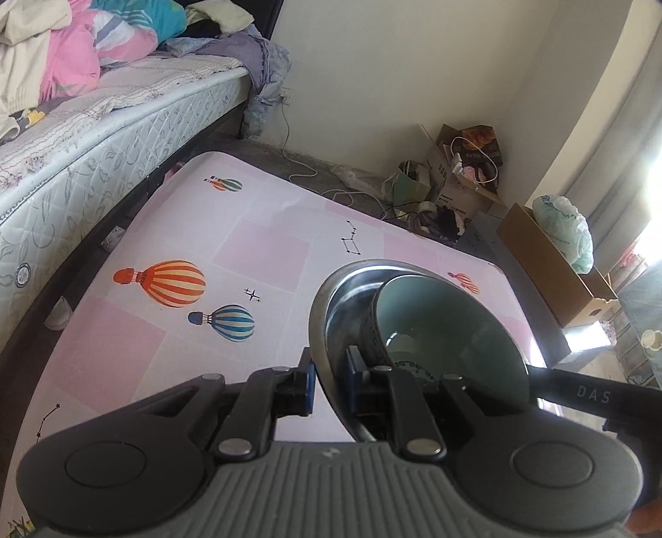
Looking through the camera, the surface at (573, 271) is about 64 cm away.
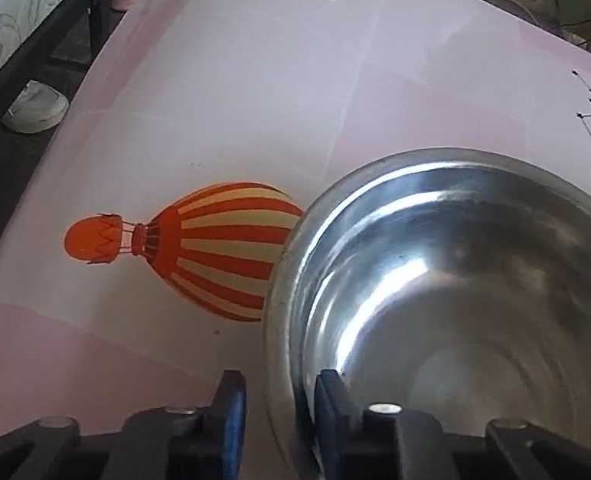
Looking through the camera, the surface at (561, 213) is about 19 cm away.
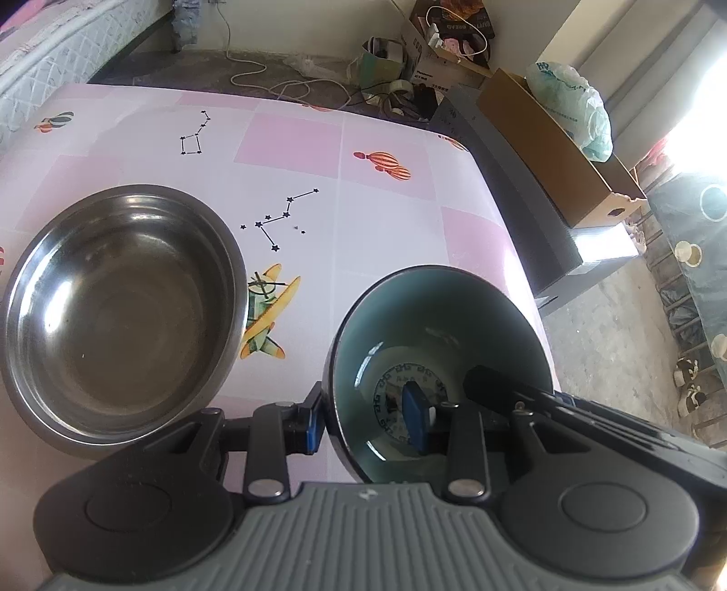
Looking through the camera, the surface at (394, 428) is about 16 cm away.
